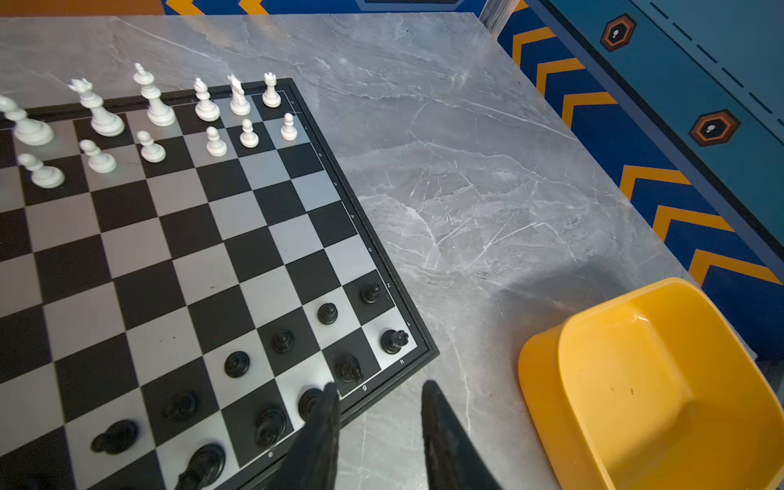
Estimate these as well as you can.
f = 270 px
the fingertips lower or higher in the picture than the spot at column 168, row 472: higher
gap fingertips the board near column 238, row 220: 0.196 m
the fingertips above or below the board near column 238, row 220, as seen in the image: below
